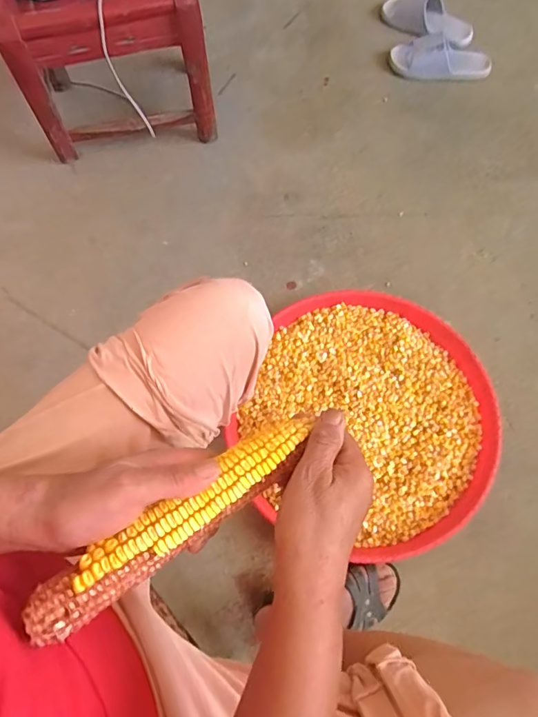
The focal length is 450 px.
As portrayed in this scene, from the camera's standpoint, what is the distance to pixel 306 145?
108.0cm

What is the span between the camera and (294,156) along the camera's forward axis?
1.068 m

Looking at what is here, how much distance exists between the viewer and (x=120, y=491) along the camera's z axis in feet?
0.891

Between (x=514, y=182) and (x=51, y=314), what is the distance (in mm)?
1055

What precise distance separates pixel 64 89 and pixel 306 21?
68.5 centimetres

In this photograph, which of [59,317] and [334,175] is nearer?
[59,317]

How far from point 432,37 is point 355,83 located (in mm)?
206

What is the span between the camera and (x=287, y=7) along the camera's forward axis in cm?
128.5

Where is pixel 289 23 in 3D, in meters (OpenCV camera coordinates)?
(0.057, -0.945, 1.260)

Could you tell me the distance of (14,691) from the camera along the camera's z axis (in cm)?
24.7

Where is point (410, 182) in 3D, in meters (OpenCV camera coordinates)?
(0.327, -0.407, 1.034)

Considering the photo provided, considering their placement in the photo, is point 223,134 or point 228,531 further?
point 223,134

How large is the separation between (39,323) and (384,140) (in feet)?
2.914

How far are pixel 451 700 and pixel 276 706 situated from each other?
0.166 m

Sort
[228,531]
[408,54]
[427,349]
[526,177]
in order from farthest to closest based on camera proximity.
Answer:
[408,54], [526,177], [427,349], [228,531]

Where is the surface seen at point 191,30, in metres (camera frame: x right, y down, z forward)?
(-0.152, -0.644, 0.879)

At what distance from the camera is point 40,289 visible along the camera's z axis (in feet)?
3.018

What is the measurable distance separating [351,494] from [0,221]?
39.89 inches

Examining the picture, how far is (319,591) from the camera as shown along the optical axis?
0.269m

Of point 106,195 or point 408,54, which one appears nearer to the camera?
point 106,195

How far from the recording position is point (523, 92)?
1076 millimetres

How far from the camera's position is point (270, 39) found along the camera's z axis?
4.094ft

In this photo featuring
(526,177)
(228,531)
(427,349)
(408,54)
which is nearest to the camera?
(228,531)
